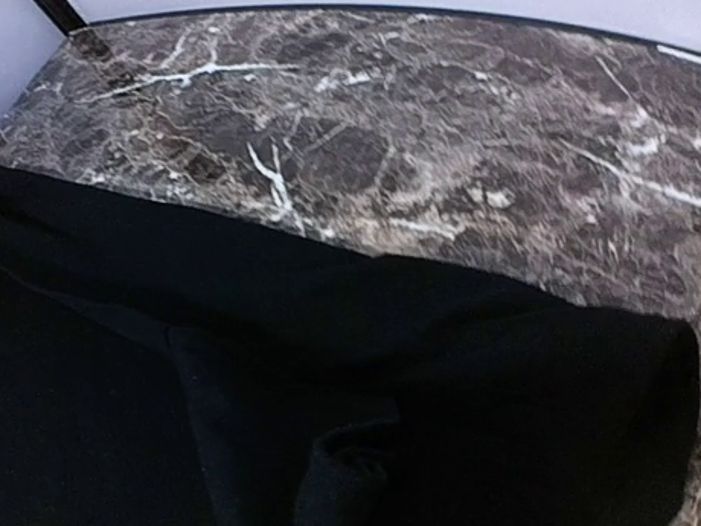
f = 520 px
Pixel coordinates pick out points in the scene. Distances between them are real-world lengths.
The direct distance between the spot at (200, 348) and the spot at (375, 371) works out to 11 cm.
Going straight from the spot at (575, 513) to the spot at (96, 157) covers 48 cm.
The distance from the camera to the spot at (96, 157) is 45 cm.
The estimated depth of the spot at (642, 436) from the camera is 21 cm.
